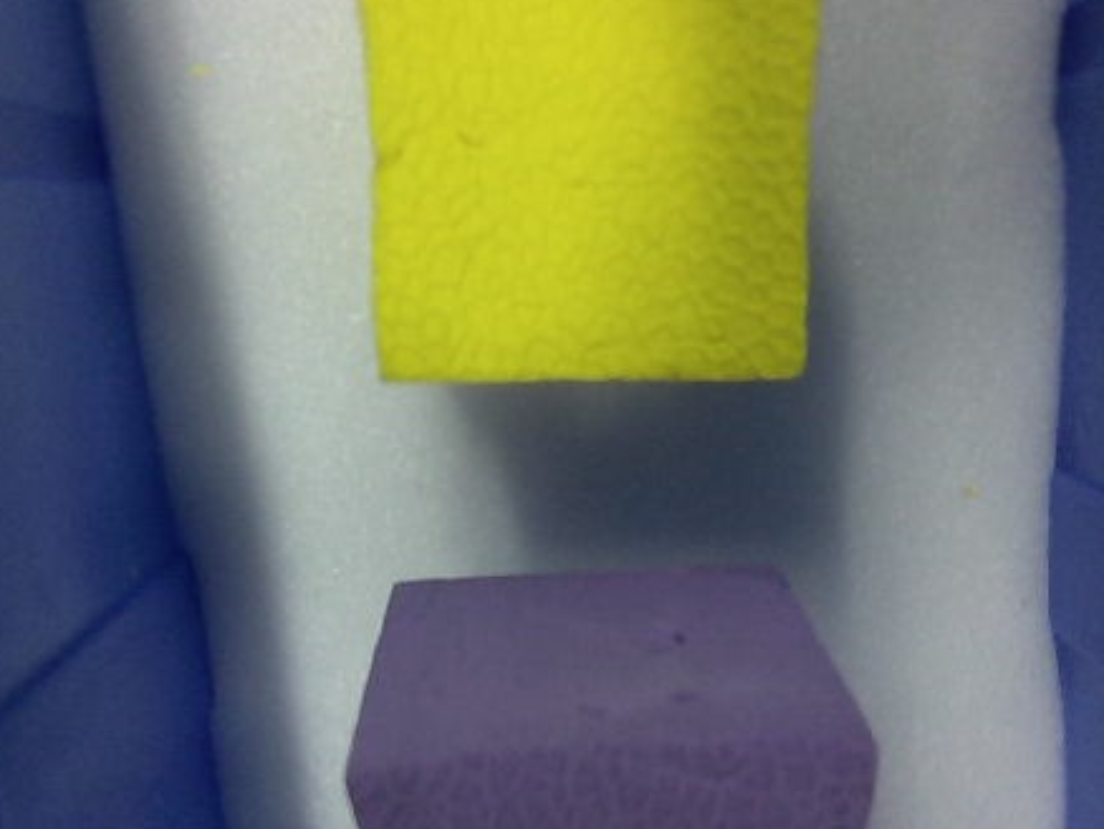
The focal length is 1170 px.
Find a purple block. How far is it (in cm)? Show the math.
Position in the image: (612, 769)
Edge pixels: (360, 821), (862, 821)
Apparent size = 862 - 360 = 502 px
Real size: about 5.6 cm
Distance = focal length * real size / apparent size = 1170 * 5.6 / 502 = 13.1 cm
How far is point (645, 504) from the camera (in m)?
0.232
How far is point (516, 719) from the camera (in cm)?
13.3
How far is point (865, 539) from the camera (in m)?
0.230
